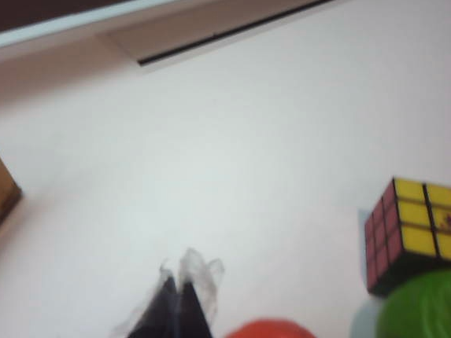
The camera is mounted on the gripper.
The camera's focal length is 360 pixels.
Is the cube at column 413, row 228 less than 0.4 m from the gripper's fingertips? (yes/no) -> Yes
